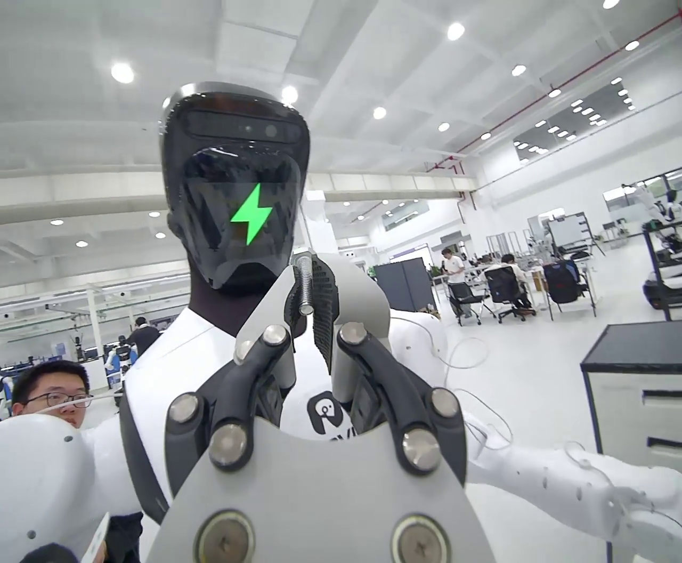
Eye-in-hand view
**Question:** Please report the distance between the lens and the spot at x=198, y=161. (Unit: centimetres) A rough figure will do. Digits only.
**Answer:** 25

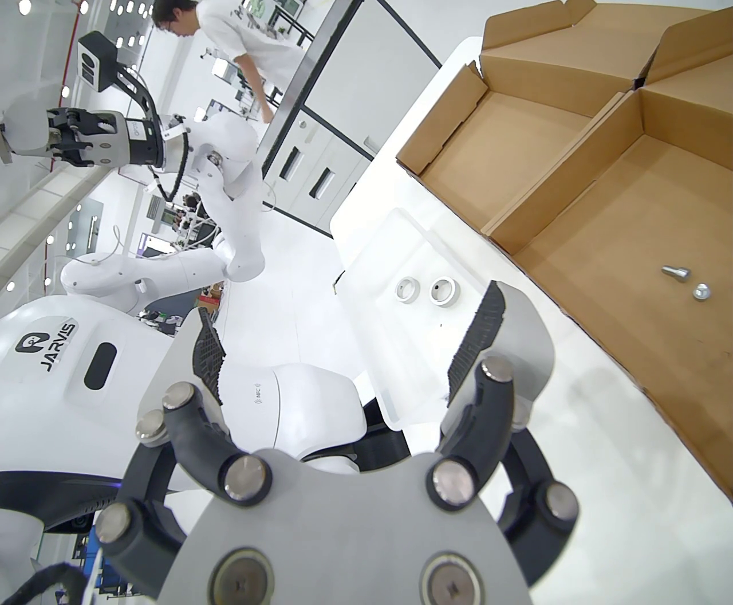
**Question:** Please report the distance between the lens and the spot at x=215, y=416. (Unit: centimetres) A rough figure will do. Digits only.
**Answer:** 8

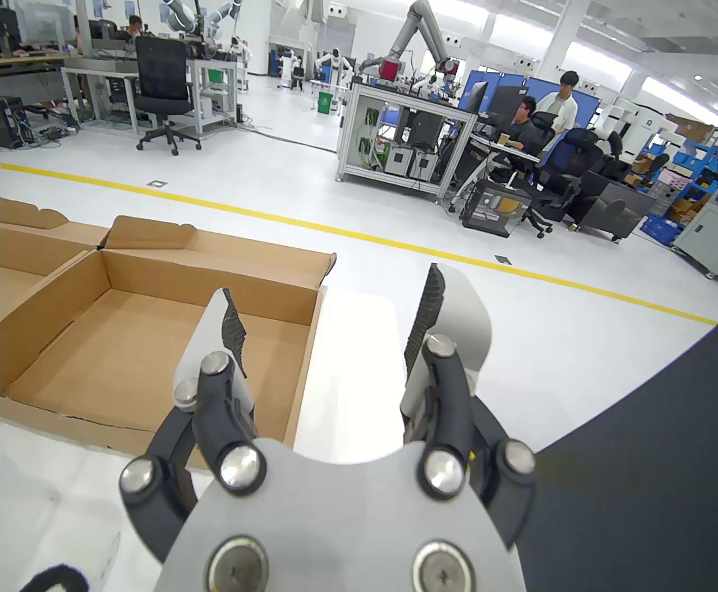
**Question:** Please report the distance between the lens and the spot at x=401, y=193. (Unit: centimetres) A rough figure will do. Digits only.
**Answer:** 299

